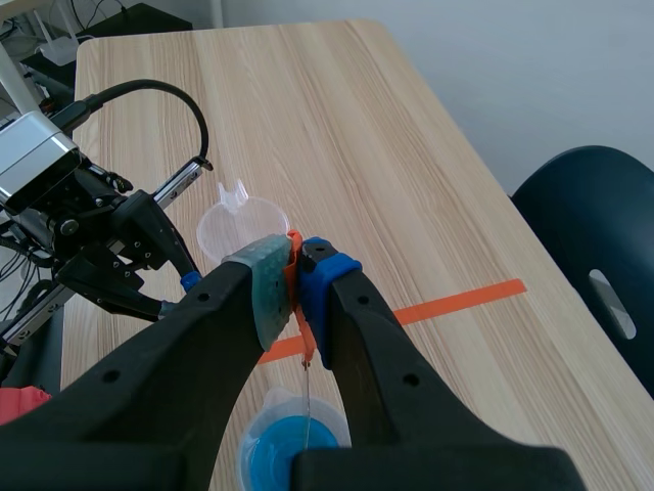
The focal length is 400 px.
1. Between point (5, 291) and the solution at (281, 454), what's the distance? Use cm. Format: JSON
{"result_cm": 119.9}
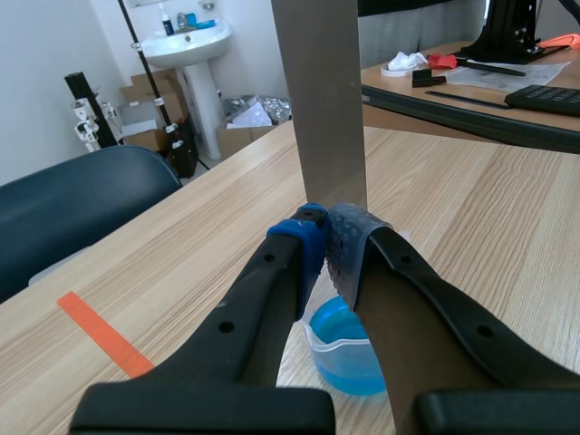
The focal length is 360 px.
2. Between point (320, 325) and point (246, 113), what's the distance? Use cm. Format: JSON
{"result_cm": 208.4}
